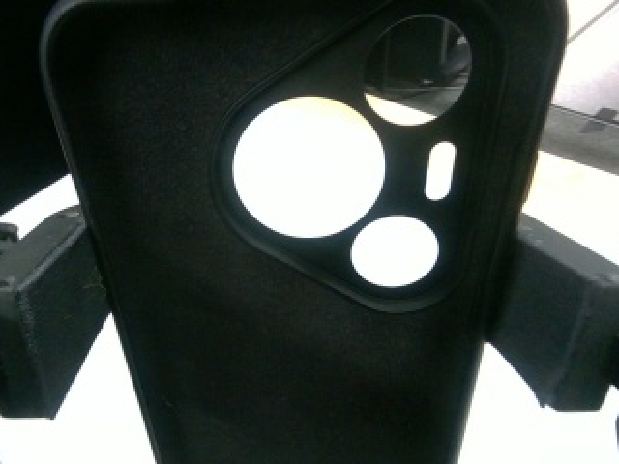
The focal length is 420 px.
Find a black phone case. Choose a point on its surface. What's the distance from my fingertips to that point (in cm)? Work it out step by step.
Where the fingertips would meet: pixel (285, 256), depth ≈ 11.2 cm
Black phone case: pixel (300, 364), depth ≈ 8.9 cm
Forward = object depth - fingertip depth = 8.9 - 11.2 = -2.3 cm
Right of the fingertips ≈ 0.1 cm
Down from the fingertips ≈ 2.2 cm
Straight-line distance = sqrt(forward^2 + right^2 + down^2) = sqrt((-2.3)^2 + 0.1^2 + 2.2^2) = 3.2 cm
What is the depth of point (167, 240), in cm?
7.9
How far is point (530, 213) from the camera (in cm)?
37.8
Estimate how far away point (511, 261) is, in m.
0.078
